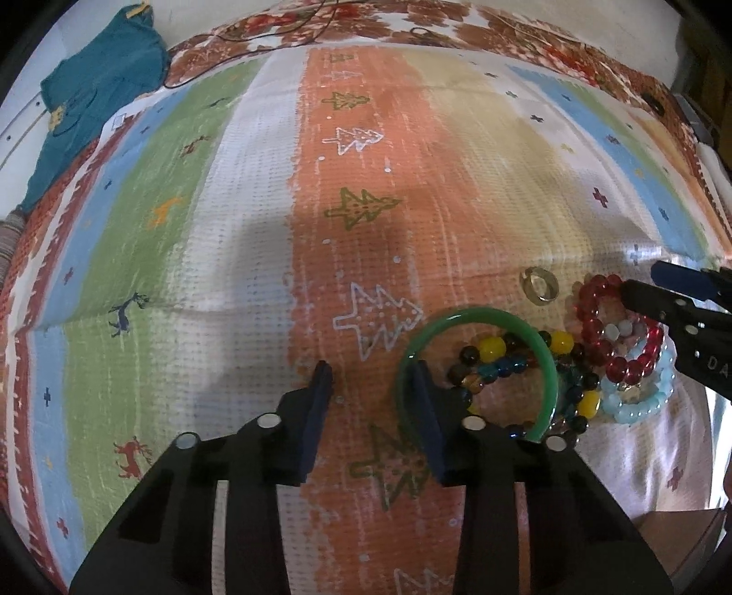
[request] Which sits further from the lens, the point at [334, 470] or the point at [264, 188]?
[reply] the point at [264, 188]
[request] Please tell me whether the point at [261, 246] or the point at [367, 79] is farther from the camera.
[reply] the point at [367, 79]
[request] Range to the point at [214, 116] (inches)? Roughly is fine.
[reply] 8 in
